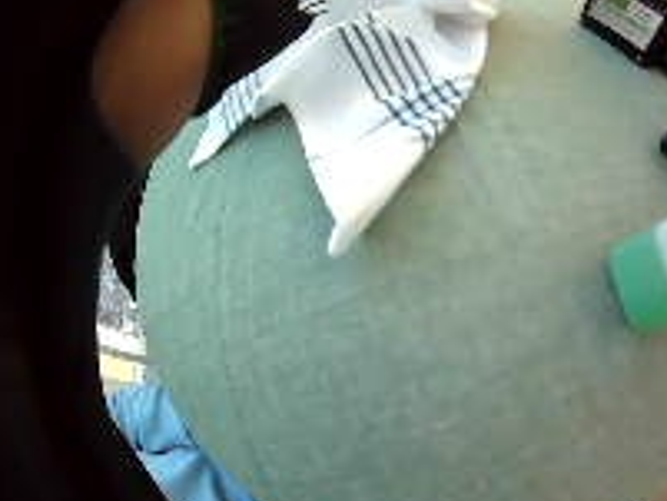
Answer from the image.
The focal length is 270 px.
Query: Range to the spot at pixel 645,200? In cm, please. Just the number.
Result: 8.7
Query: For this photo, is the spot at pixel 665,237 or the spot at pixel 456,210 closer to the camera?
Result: spot at pixel 665,237
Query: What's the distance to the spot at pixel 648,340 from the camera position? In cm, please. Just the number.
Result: 6.6
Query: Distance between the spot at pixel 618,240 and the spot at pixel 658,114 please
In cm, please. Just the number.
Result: 18.1
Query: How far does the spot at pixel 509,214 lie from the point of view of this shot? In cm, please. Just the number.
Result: 12.5
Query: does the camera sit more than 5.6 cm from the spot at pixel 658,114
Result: yes
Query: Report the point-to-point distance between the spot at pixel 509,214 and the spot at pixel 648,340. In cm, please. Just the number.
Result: 11.3
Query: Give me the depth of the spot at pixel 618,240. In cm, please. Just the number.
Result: 9.1
